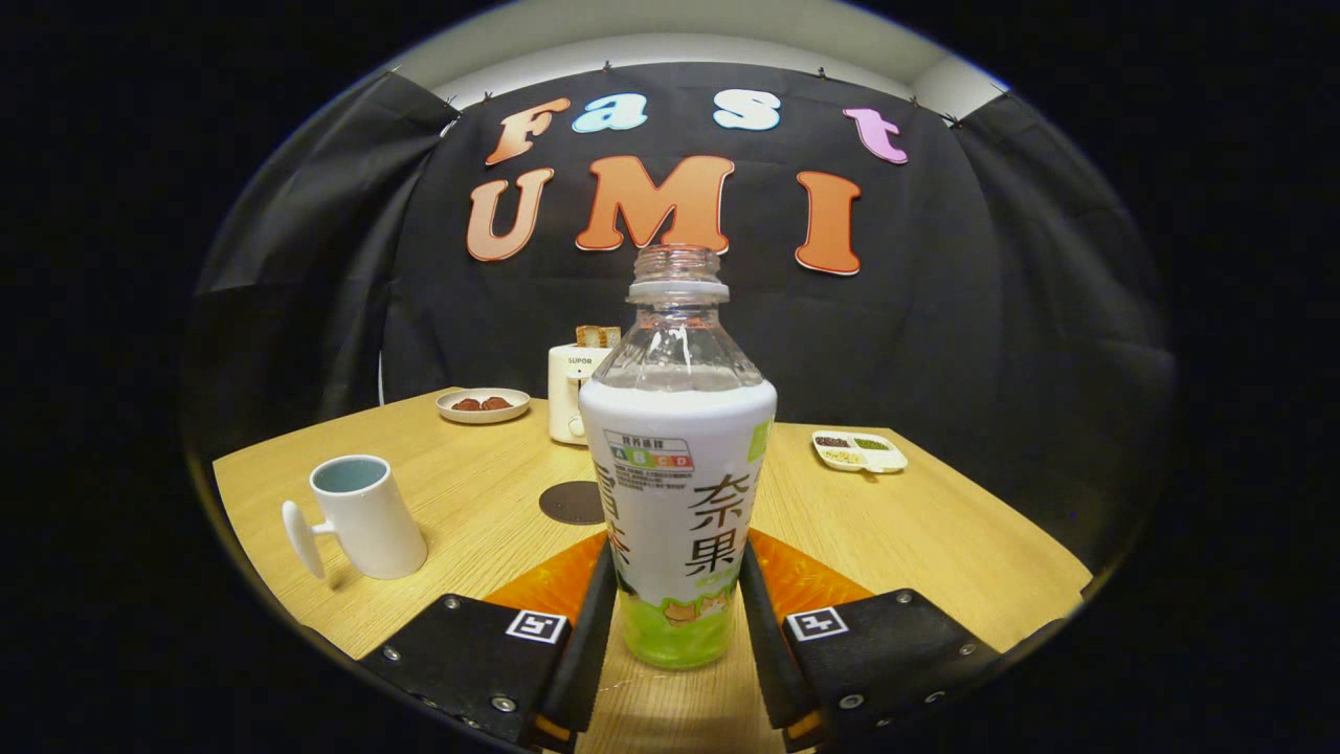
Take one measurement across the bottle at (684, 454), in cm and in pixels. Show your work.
Real size ~ 4.9 cm
Endpoints: (596, 473), (767, 438)
Size in pixels = sqrt((767 - 596)**2 + (473 - 438)**2) = 175 px
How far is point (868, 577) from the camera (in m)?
0.214
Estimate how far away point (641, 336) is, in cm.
9.3
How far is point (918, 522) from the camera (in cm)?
28.4
